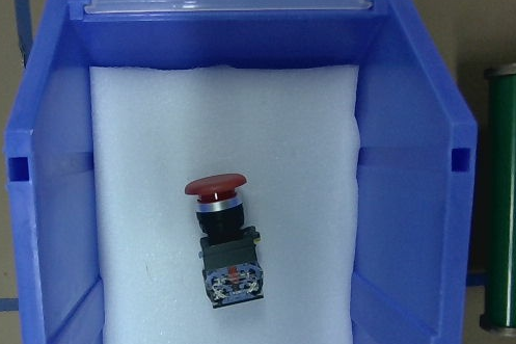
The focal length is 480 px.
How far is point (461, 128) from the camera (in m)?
0.204
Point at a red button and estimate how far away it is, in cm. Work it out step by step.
Pixel: (216, 187)
Opposite edges: (190, 194), (246, 180)
Apparent size = √((246 − 190)² + (194 − 180)²) = 58 px
Actual size ≈ 3.5 cm
Distance from the camera = focal length × actual size / apparent size = 480 × 3.5 / 58 = 29.0 cm
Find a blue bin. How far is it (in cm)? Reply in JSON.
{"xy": [414, 172], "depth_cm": 24.0}
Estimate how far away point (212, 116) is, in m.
0.310
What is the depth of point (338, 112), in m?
0.310
